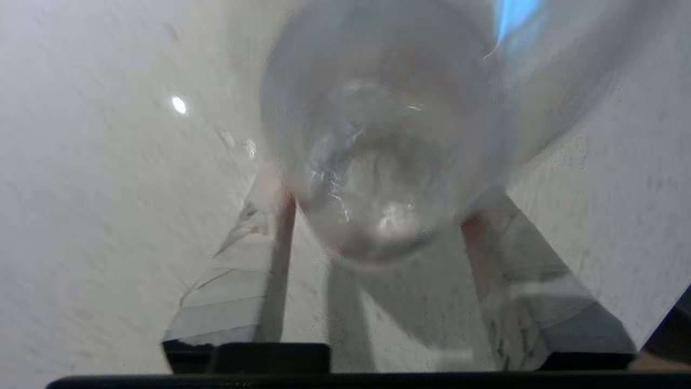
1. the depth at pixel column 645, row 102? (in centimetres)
18.3 centimetres
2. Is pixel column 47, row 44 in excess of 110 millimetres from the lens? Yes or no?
yes
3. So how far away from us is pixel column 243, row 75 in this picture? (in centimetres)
18.4 centimetres
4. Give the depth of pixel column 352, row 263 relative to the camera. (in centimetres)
16.4 centimetres
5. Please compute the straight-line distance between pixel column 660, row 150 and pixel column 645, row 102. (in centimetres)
2.7 centimetres
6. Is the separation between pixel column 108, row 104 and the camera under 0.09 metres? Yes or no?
no
